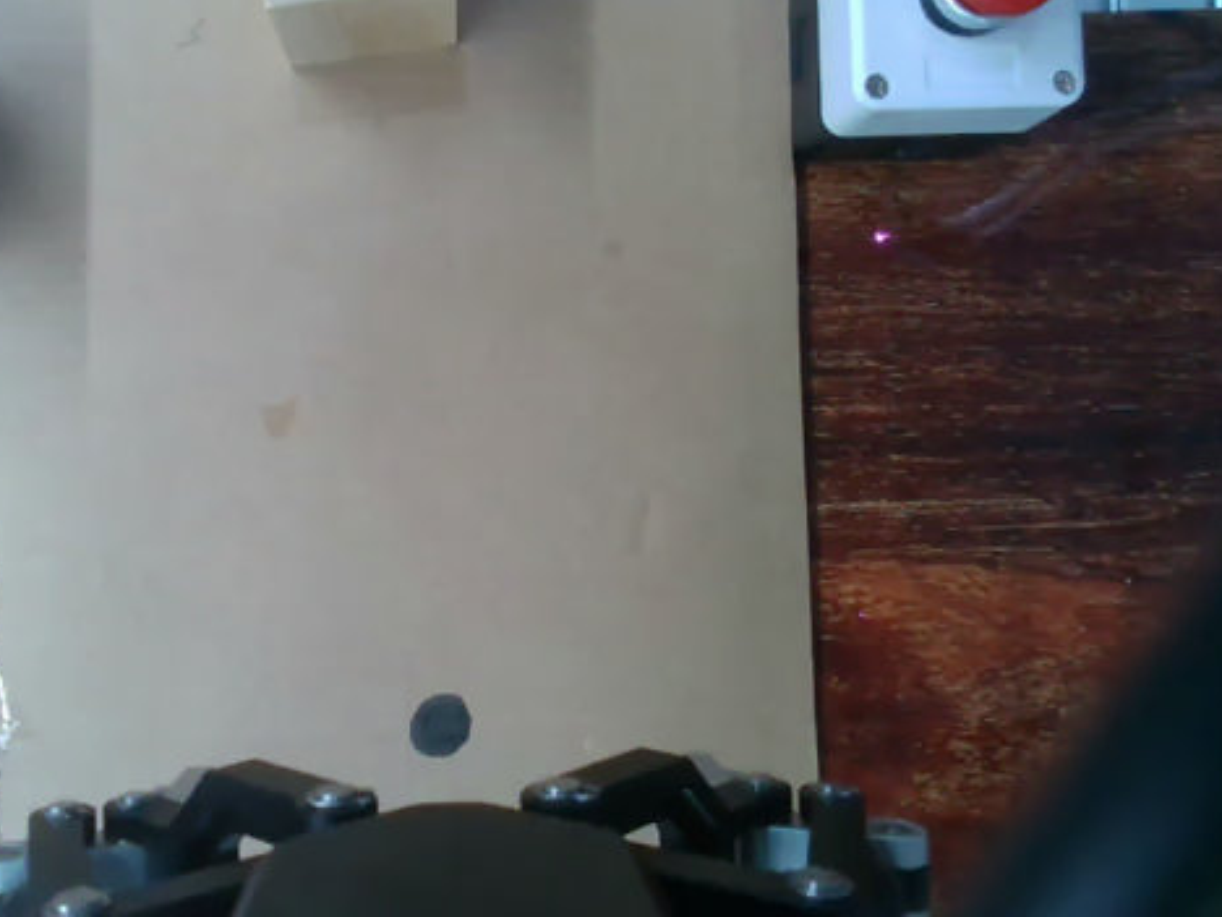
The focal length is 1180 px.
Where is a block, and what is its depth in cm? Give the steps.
Position in the image: (325, 30)
Edge pixels: (272, 22), (455, 22)
Size in the image = 455 - 272 = 183 px
True size ≈ 6.2 cm
Depth = focal length · true size / size in the image = 1180 · 6.2 / 183 = 40.0 cm
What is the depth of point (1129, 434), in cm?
42.7
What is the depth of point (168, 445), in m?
0.42
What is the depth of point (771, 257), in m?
0.42
